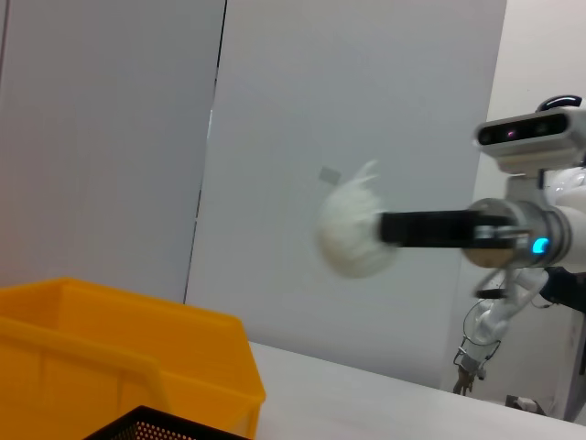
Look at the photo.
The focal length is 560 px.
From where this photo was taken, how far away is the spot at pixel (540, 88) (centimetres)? 225.4 centimetres.
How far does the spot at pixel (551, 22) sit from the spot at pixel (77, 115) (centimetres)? 222.8 centimetres.
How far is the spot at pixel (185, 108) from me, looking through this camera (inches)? 30.5 inches.
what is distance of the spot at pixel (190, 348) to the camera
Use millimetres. 486 millimetres.
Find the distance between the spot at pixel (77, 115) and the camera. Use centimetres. 57.0 centimetres.
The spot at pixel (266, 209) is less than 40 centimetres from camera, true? No.
